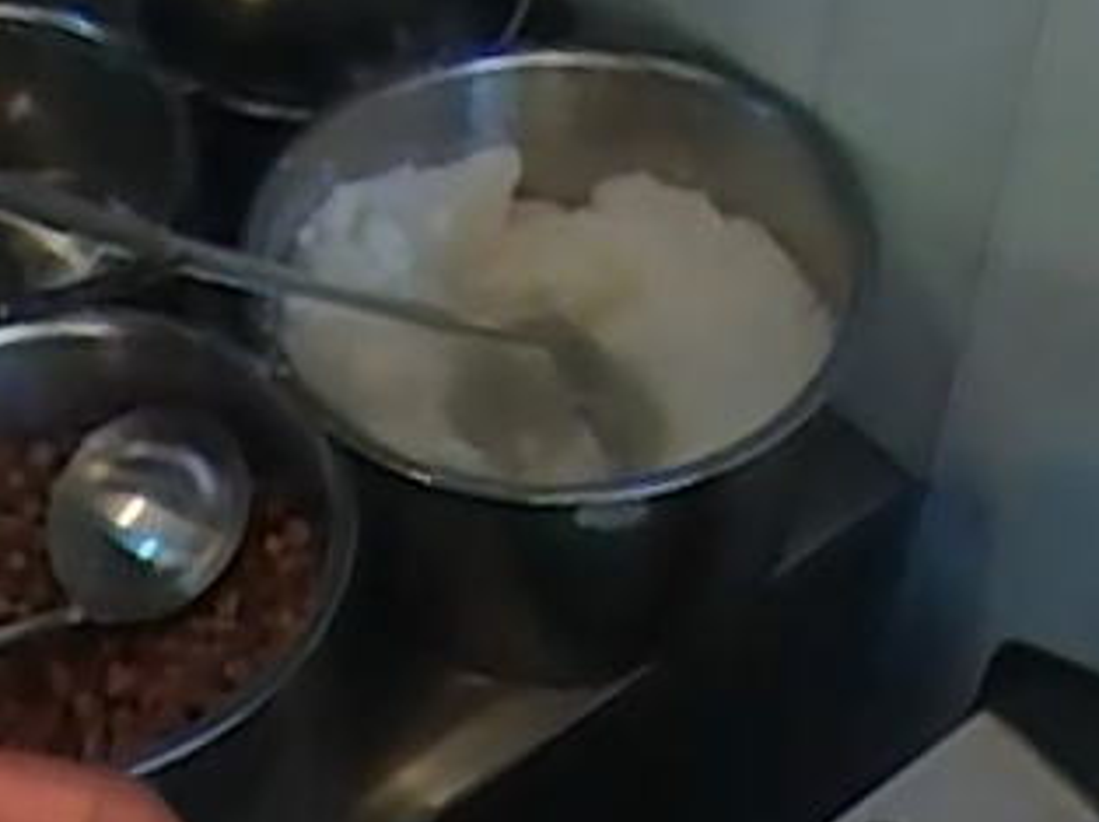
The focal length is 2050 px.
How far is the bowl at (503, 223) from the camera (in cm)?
61.6
